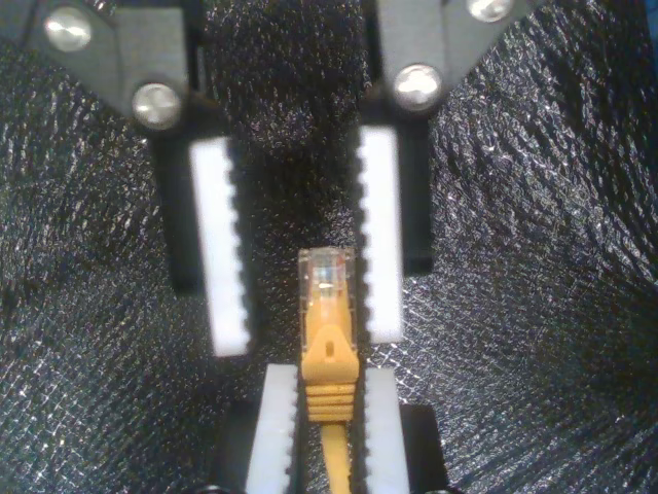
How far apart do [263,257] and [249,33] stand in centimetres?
16.1

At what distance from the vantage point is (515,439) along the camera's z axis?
424 mm

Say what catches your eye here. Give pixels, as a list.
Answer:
- boot (326, 397)
- connector (326, 283)

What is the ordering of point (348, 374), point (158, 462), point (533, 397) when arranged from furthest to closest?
point (533, 397)
point (158, 462)
point (348, 374)

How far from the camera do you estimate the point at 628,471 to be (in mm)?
420

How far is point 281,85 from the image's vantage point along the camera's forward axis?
0.45 meters

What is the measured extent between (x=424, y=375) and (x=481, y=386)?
40 mm

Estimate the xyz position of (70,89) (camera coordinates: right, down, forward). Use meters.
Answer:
(-0.189, -0.110, 0.447)

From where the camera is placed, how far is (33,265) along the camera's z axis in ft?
1.45

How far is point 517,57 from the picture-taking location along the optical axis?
0.45m

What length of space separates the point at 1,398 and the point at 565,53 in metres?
0.46

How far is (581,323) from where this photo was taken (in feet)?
1.42

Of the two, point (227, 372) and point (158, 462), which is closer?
point (158, 462)

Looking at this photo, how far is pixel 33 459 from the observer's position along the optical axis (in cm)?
42.9

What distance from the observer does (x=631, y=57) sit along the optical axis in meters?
0.45

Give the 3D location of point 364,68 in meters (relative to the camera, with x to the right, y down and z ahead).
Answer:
(0.020, -0.126, 0.449)

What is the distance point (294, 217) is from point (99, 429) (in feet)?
0.64

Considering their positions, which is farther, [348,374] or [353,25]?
[353,25]
